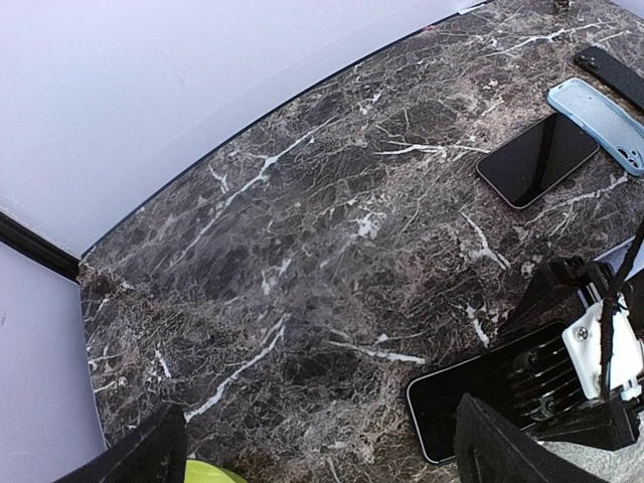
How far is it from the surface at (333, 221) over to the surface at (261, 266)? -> The segment joining the surface at (333, 221) and the surface at (261, 266) has a length of 8.8 cm.
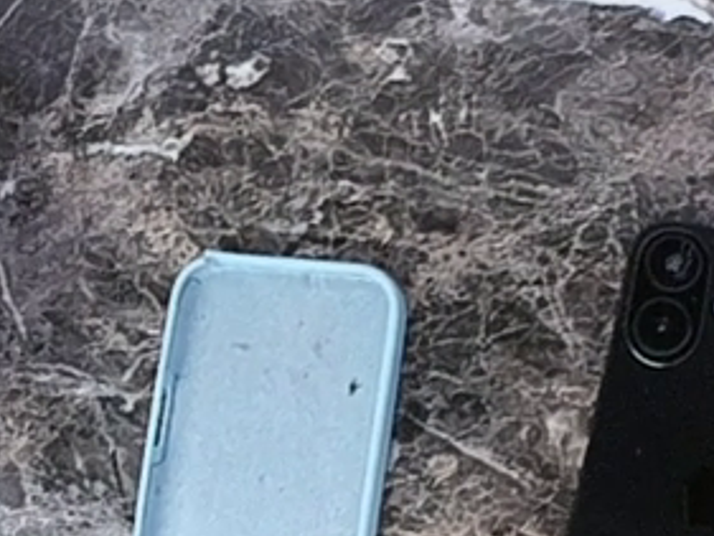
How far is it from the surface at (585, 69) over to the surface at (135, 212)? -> The segment joining the surface at (585, 69) and the surface at (135, 212) has a length of 16.1 cm.
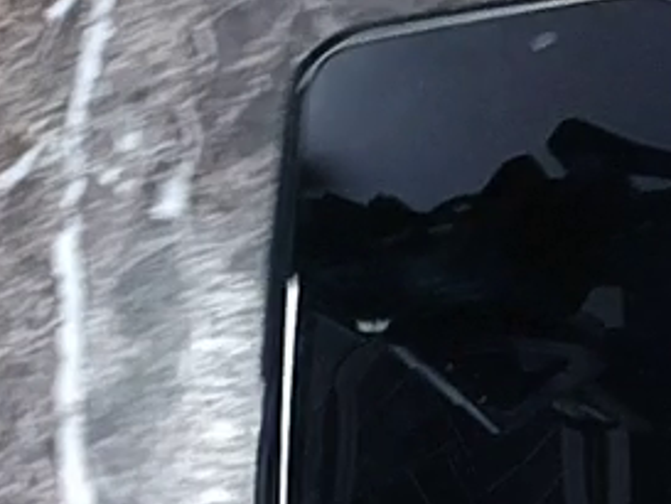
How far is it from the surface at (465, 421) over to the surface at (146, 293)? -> The segment joining the surface at (465, 421) and the surface at (146, 293) has a length of 6.6 cm.
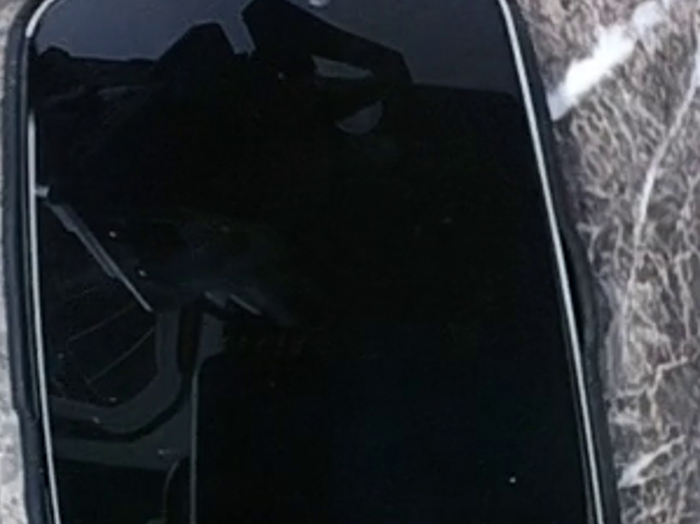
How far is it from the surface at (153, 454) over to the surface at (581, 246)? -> The segment joining the surface at (153, 454) and the surface at (581, 246) has a length of 6.9 cm.
